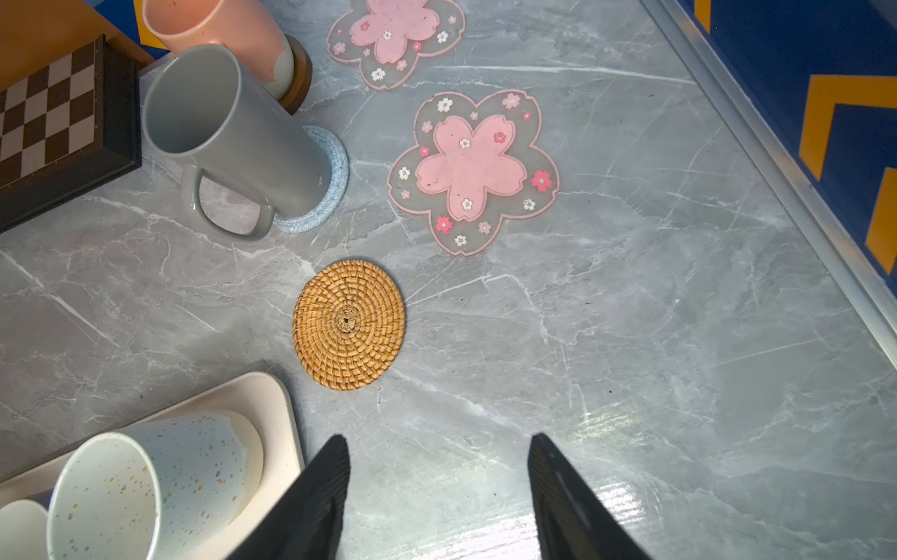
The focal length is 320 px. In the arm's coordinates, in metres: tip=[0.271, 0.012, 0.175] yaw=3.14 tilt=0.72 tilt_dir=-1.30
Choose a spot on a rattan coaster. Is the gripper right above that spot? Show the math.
Rattan coaster: at (350, 306)
Spot straight below the gripper: (482, 384)
Error right in the image ~ -0.115 m
Error up in the image ~ 0.062 m
Image right, in the arm's axes = (cos(yaw), sin(yaw)) = (cos(3.14), sin(3.14)) = (-1.000, 0.002)
Image up, in the arm's axes = (-sin(yaw), cos(yaw)) = (-0.002, -1.000)
Move = error right * image right + error up * image up = -0.115 * (-1.000, 0.002) + 0.062 * (-0.002, -1.000) = (0.115, -0.062) m
New position = tip + move = (0.271, 0.012) + (0.115, -0.062) = (0.386, -0.050) m
Length of the move = sqrt(0.115**2 + (-0.062)**2) = 0.131 m
Lined up (within 0.02 m)? 0.131 >= 0.02, so no
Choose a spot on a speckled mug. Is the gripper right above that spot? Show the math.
Speckled mug: at (157, 483)
Spot straight below the gripper: (482, 384)
Error right in the image ~ -0.186 m
Error up in the image ~ -0.045 m
Image right, in the arm's axes = (cos(yaw), sin(yaw)) = (cos(3.14), sin(3.14)) = (-1.000, 0.002)
Image up, in the arm's axes = (-sin(yaw), cos(yaw)) = (-0.002, -1.000)
Move = error right * image right + error up * image up = -0.186 * (-1.000, 0.002) + (-0.045) * (-0.002, -1.000) = (0.186, 0.045) m
New position = tip + move = (0.271, 0.012) + (0.186, 0.045) = (0.457, 0.057) m
Length of the move = sqrt(0.186**2 + 0.045**2) = 0.191 m
Lined up (within 0.02 m)? 0.191 >= 0.02, so no
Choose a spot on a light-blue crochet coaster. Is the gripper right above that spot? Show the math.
Light-blue crochet coaster: at (325, 138)
Spot straight below the gripper: (482, 384)
Error right in the image ~ -0.151 m
Error up in the image ~ 0.225 m
Image right, in the arm's axes = (cos(yaw), sin(yaw)) = (cos(3.14), sin(3.14)) = (-1.000, 0.002)
Image up, in the arm's axes = (-sin(yaw), cos(yaw)) = (-0.002, -1.000)
Move = error right * image right + error up * image up = -0.151 * (-1.000, 0.002) + 0.225 * (-0.002, -1.000) = (0.151, -0.225) m
New position = tip + move = (0.271, 0.012) + (0.151, -0.225) = (0.422, -0.213) m
Length of the move = sqrt(0.151**2 + (-0.225)**2) = 0.271 m
Lined up (within 0.02 m)? 0.271 >= 0.02, so no
